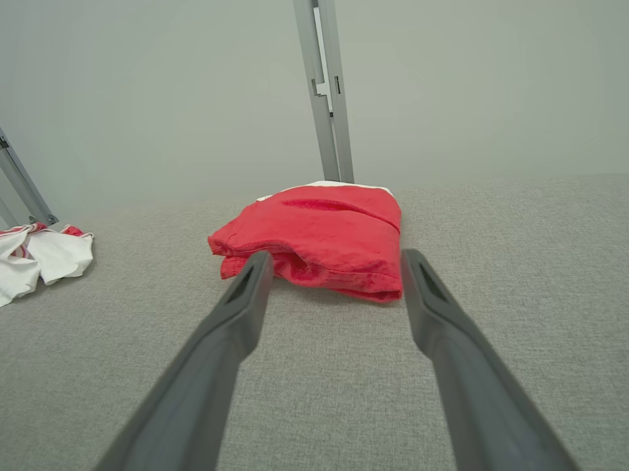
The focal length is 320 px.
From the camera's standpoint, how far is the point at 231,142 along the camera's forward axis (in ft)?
2.724

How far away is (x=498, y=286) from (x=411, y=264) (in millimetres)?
203

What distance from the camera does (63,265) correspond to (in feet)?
1.280

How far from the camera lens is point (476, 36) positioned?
1.940 feet

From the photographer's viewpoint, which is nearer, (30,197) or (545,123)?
(545,123)

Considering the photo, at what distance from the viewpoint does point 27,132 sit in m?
0.959

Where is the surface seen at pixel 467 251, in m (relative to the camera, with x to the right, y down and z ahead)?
(0.145, 0.015, 0.302)

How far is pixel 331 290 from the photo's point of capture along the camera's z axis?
0.287m

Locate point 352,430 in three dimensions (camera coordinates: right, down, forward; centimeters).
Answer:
(2.3, 11.6, 19.2)

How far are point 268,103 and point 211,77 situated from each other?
0.145m

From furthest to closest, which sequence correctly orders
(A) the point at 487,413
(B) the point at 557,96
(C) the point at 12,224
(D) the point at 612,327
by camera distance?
(C) the point at 12,224, (B) the point at 557,96, (D) the point at 612,327, (A) the point at 487,413

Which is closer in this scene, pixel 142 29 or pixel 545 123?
pixel 545 123

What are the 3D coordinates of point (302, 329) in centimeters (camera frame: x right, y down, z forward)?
(-0.9, 7.5, 25.8)

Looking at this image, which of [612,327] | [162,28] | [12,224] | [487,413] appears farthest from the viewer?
[12,224]

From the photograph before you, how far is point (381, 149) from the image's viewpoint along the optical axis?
744 millimetres

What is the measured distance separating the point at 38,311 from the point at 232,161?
58.4 cm

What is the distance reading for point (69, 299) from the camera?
1.160ft

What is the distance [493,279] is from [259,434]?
214 millimetres

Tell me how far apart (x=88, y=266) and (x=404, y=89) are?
637 millimetres

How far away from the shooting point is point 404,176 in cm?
76.3

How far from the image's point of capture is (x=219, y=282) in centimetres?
32.8

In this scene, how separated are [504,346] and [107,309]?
352 millimetres

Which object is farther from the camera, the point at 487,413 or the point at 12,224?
the point at 12,224
